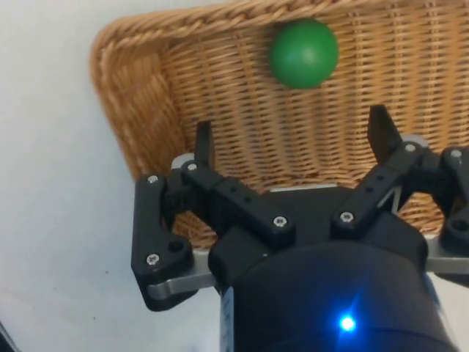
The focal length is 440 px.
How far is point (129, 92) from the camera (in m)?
0.290
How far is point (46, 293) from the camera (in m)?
0.508
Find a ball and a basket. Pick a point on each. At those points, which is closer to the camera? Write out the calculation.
Ball: pixel (304, 53), depth ≈ 27.0 cm
Basket: pixel (138, 110), depth ≈ 30.2 cm
Compare the depths: 27.0 < 30.2
Closer: ball
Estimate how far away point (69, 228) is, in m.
0.443
